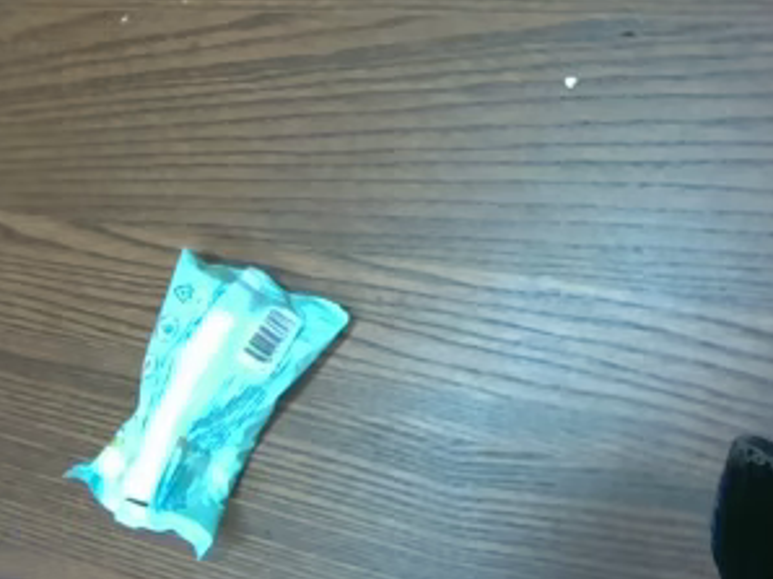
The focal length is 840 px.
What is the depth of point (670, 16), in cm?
37.2
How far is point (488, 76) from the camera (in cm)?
39.3
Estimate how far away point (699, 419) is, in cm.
33.0
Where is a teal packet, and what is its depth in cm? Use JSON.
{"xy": [239, 336], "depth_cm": 36.3}
